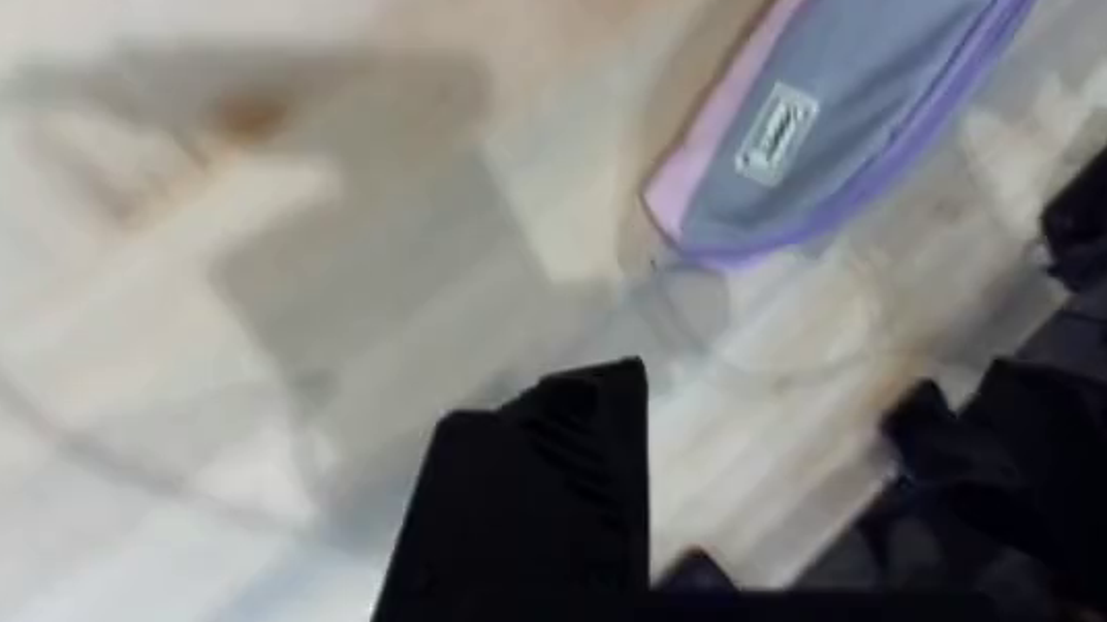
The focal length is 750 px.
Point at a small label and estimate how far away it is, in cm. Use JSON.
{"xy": [785, 120], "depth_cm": 31.7}
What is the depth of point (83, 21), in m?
0.256
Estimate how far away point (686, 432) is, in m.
0.391
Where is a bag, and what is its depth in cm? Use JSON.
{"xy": [891, 21], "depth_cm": 30.9}
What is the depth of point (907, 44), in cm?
30.7
